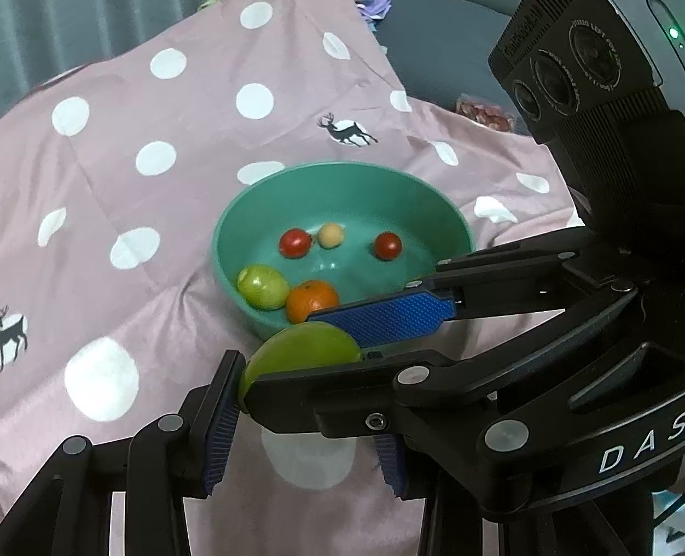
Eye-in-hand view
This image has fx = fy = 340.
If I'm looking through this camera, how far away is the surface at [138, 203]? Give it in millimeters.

389mm

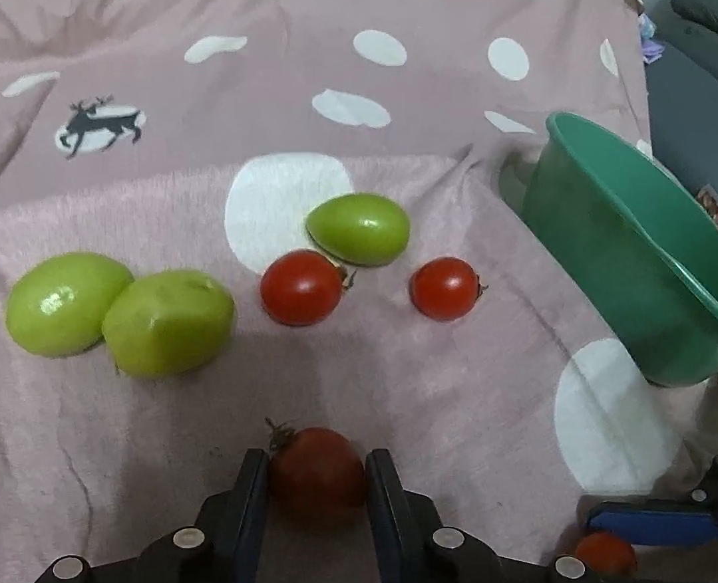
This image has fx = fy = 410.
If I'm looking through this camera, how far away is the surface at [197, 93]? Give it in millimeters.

287mm

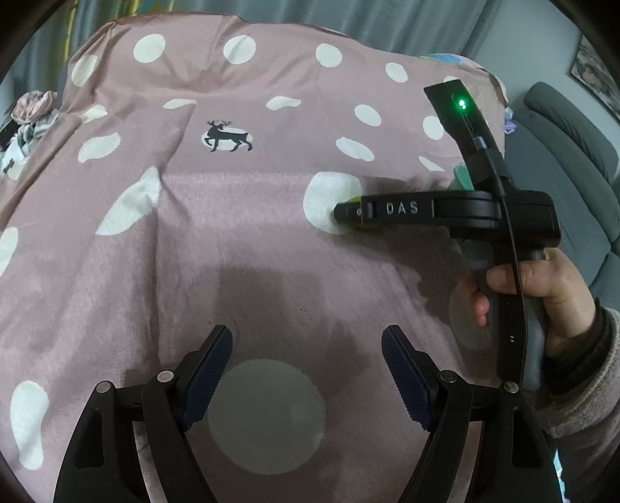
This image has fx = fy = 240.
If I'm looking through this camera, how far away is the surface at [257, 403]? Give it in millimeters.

115mm

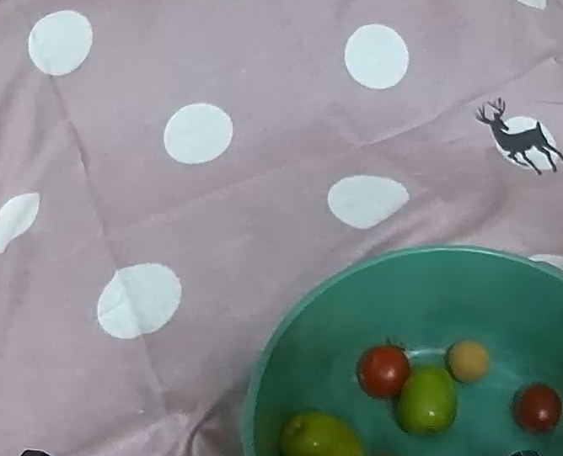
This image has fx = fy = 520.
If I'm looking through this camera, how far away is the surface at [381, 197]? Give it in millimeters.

429mm

